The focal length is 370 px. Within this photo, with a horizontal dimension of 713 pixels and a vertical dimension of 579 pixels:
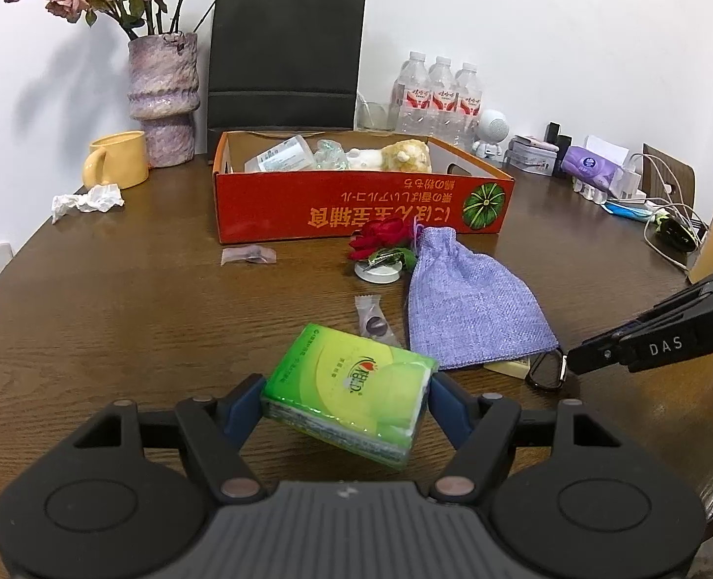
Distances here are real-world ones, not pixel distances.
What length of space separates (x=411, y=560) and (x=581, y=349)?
21.7cm

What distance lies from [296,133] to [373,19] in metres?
0.351

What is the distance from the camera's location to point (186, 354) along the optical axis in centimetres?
21.9

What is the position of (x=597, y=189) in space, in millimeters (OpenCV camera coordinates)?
(537, -221, 664)

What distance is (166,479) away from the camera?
0.056 m

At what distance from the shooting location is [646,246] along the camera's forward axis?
504 millimetres

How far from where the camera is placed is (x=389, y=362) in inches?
5.97

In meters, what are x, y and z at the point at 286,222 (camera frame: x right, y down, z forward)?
(-0.067, -0.064, 0.342)

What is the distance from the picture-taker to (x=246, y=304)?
27.0 centimetres

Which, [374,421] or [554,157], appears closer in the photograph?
[374,421]

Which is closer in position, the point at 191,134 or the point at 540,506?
the point at 540,506

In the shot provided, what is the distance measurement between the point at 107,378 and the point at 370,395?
17.3cm

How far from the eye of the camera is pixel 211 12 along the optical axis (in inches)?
19.56

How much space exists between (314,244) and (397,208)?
9.2 cm

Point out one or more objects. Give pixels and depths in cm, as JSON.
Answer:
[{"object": "white lid", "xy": [378, 273], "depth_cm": 30.3}, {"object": "yellow mug", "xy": [117, 160], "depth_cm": 43.7}, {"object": "black bag", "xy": [284, 59], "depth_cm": 51.4}, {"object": "vase", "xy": [164, 98], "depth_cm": 48.3}, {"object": "crumpled tissue", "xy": [88, 203], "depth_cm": 38.2}, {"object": "red cardboard box", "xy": [365, 208], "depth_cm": 35.8}]

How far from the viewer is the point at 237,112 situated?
540mm

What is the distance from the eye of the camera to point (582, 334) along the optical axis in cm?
27.8

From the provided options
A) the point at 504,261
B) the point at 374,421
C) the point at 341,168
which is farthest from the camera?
the point at 341,168
